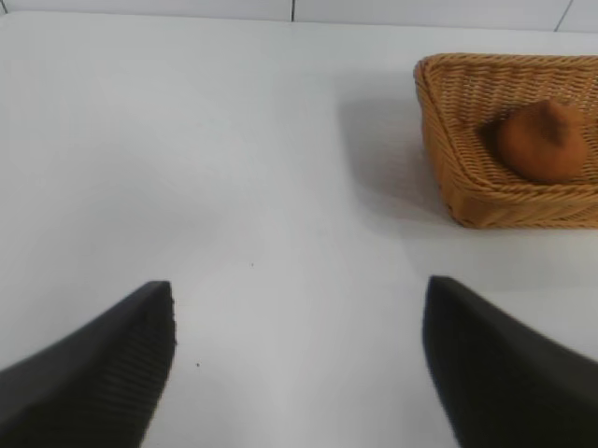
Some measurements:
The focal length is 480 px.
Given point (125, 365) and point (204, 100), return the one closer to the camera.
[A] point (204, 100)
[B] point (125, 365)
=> B
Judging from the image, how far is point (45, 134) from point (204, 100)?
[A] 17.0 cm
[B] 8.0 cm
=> A
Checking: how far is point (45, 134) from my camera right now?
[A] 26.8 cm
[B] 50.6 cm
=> B
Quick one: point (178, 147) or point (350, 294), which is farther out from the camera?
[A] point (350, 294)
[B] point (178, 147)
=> B
